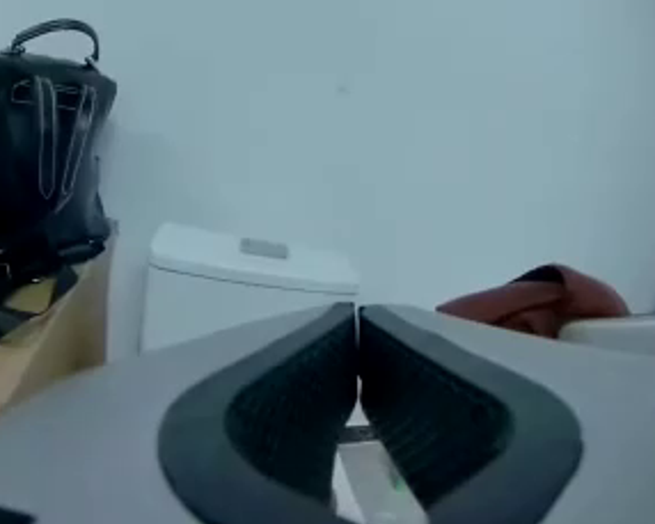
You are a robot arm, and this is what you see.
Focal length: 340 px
Measured in 3D, the distance from pixel (278,74) to pixel (534,241) is 36.4 inches.
The distance between the lens and pixel (143,328) is 22.4 inches.
The camera is separated from pixel (278,74) by 24.5 inches.
The range from the camera to pixel (346,131) is 27.9 inches.
